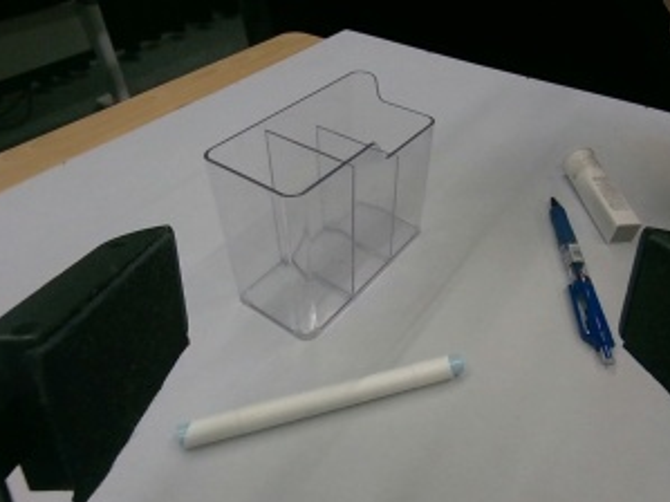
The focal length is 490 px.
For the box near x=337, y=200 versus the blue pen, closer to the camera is the box.
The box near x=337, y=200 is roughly one hundred forty-three millimetres across.
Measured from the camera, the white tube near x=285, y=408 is two hundred thirty-eight millimetres away.
